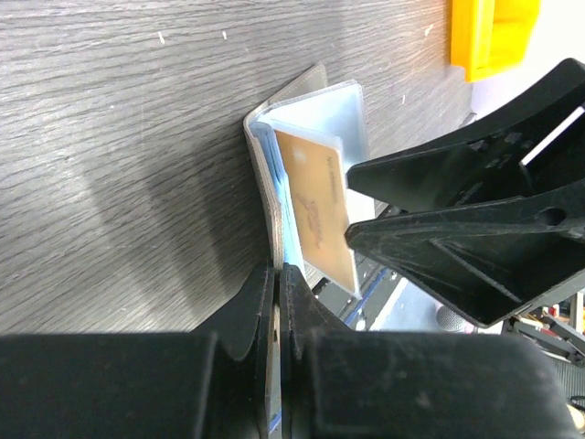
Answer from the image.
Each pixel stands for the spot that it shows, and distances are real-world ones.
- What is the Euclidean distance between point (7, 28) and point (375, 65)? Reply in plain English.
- Straight-line distance, point (7, 28) to point (375, 65): 25.8 centimeters.
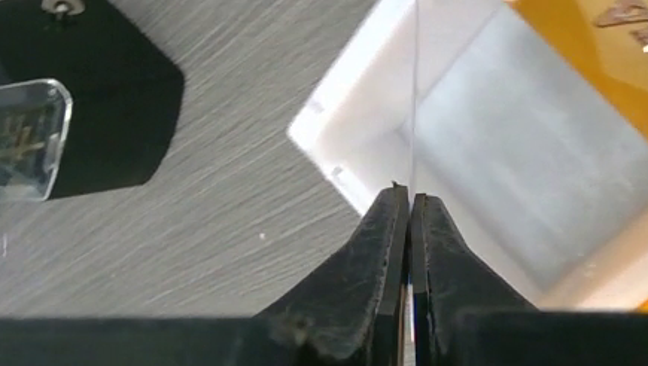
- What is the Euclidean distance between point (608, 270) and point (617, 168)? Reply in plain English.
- Straight-line distance, point (608, 270) to point (617, 168): 6.9 centimeters.
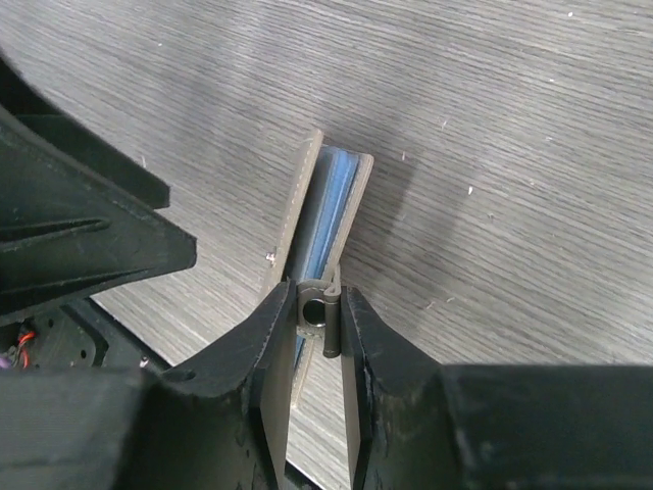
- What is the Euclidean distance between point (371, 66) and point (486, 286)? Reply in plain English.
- Straight-line distance, point (371, 66) to point (486, 286): 11.6 centimeters.
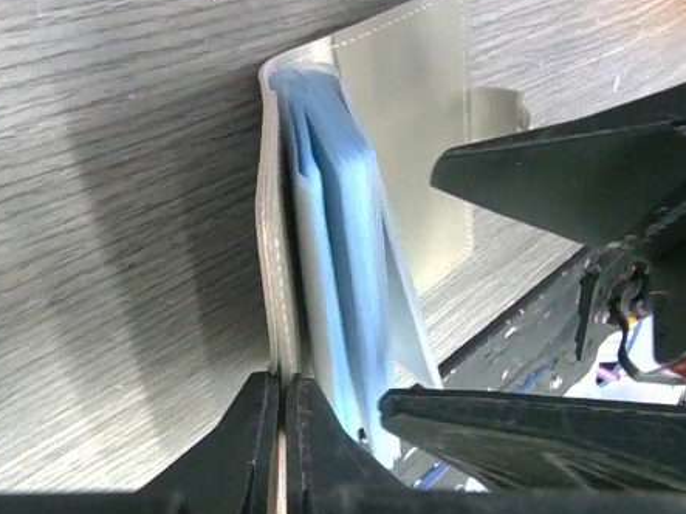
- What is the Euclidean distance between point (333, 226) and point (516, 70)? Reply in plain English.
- Straight-line distance, point (333, 226) to point (516, 70): 17.7 centimeters.
